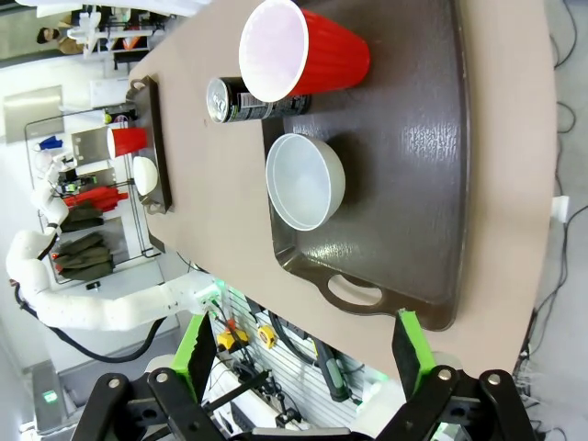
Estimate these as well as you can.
Give the depth of the spot at pixel (x=189, y=176) relative to the camera. In centimeters, please.
73.7 cm
What's the spatial distance between the spot at pixel (x=189, y=176) and the spot at pixel (x=215, y=264) (centimeters)?
21.1 cm
How do the spot at pixel (x=461, y=145) and the spot at pixel (x=241, y=250) compare, which is closer to the camera?
the spot at pixel (x=461, y=145)
Is it the spot at pixel (x=60, y=57) or the spot at pixel (x=215, y=264) that's farther from the camera?
the spot at pixel (x=60, y=57)
In three-dimensional space, how far apart are the spot at pixel (x=19, y=111) and the spot at pixel (x=241, y=250) (centimeters)?
419.0 cm
how far away is the spot at pixel (x=99, y=91) from the camera in this shot
In centimeters, please.
345.5 cm
